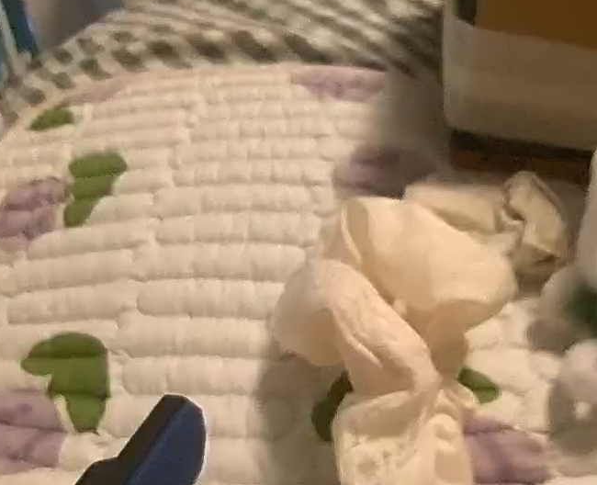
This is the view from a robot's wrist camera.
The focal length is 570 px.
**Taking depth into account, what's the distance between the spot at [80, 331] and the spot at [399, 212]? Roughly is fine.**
roughly 12 cm

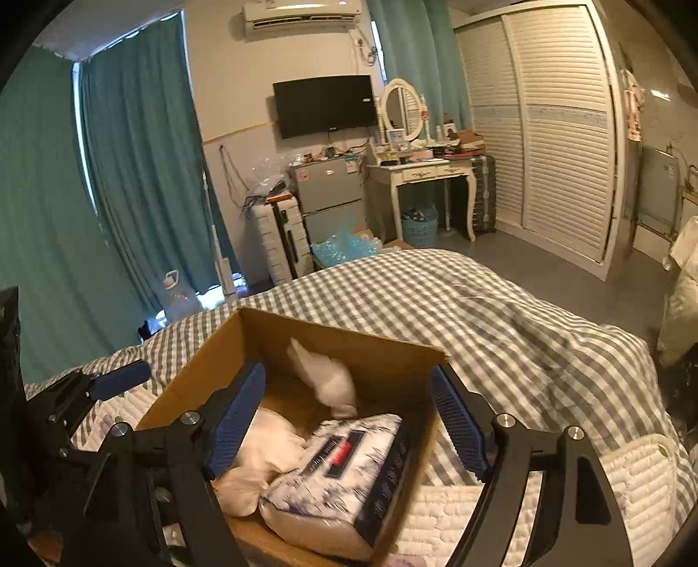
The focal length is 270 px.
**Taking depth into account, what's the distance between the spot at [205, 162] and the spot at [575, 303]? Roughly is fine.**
roughly 253 cm

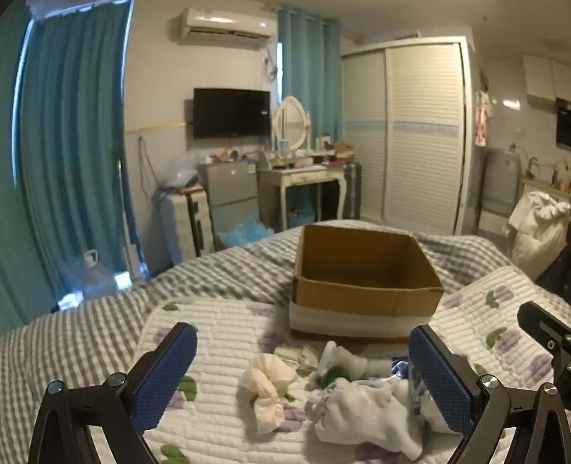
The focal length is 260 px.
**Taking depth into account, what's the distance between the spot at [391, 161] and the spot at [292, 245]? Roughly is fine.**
roughly 213 cm

